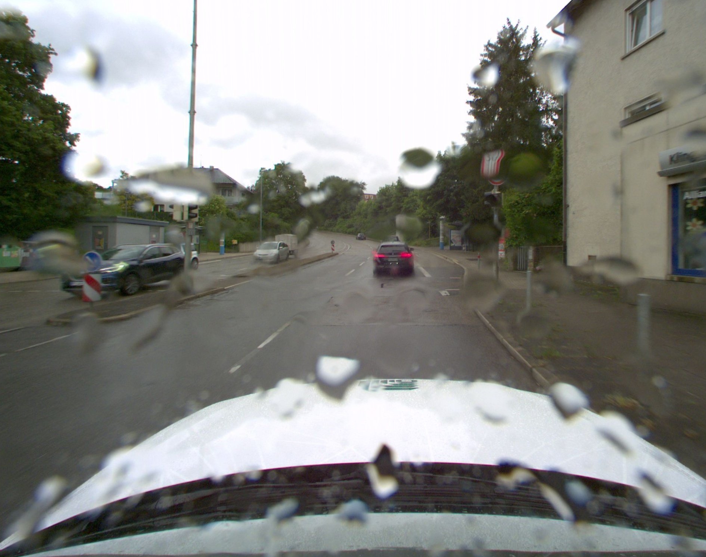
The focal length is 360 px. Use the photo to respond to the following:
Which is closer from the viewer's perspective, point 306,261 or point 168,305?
point 168,305

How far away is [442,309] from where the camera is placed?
327 inches

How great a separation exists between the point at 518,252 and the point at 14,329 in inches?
644

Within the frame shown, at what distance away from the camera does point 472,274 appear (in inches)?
616

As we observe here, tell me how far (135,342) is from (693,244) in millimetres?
12279

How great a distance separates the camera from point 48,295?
7962 mm

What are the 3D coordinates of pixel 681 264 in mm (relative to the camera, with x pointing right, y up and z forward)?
(6826, 272, 6963)

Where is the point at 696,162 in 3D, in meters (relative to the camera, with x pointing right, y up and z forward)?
(5.81, 1.92, 5.48)

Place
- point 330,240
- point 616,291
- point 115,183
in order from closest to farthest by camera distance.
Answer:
point 616,291, point 330,240, point 115,183

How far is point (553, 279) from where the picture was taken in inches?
492

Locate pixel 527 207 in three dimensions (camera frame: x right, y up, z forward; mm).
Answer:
(8082, 3227, 15872)

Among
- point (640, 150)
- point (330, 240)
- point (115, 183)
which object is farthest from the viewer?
point (115, 183)

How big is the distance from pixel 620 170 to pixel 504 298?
3.79 m

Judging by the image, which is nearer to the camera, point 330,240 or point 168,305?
point 168,305

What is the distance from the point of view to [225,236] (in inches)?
1721

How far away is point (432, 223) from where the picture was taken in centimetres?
5328

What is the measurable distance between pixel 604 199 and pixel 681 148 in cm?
496

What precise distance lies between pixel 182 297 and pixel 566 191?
12844mm

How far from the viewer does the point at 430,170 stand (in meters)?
40.7

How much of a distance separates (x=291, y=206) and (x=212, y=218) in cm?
1839

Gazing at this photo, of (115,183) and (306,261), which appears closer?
(306,261)

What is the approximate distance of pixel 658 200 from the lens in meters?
6.40

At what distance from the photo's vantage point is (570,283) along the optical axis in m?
11.3
